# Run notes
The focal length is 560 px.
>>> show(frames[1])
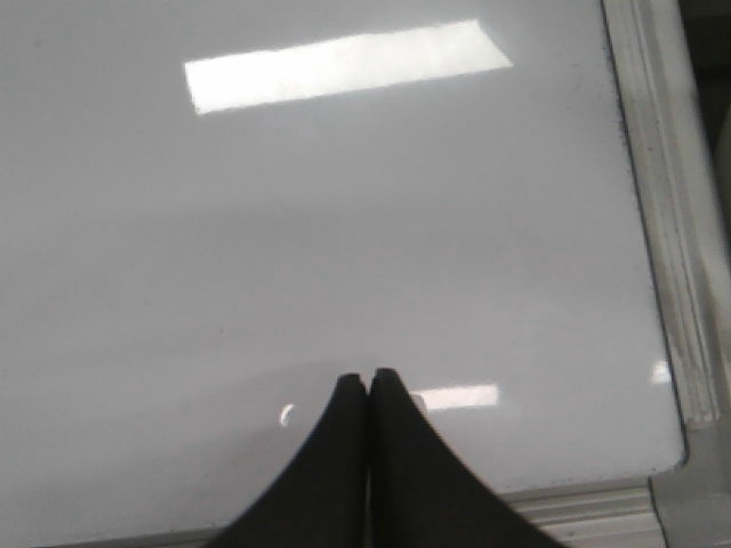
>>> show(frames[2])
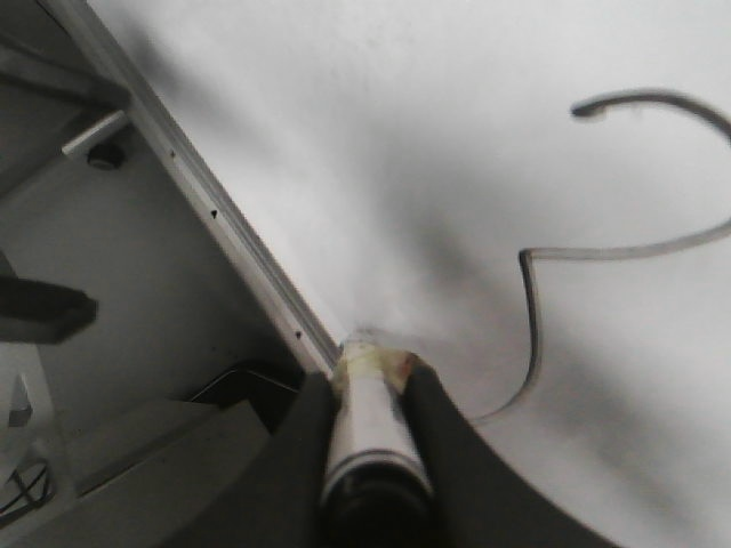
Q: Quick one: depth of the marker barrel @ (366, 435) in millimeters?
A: 81 mm.
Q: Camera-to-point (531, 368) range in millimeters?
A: 161 mm.
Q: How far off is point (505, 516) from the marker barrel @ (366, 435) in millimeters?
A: 23 mm.
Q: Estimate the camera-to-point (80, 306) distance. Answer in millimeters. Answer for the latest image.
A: 192 mm.
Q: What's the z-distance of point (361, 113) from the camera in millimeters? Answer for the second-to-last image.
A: 153 mm.
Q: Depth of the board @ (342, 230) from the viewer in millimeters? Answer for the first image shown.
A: 149 mm.
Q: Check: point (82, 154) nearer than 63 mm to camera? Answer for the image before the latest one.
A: No.
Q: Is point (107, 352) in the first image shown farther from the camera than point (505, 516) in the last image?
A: Yes.
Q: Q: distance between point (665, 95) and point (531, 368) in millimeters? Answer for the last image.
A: 79 mm.
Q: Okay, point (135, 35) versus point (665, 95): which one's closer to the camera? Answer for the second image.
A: Point (665, 95).
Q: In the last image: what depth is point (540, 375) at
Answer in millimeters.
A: 159 mm.
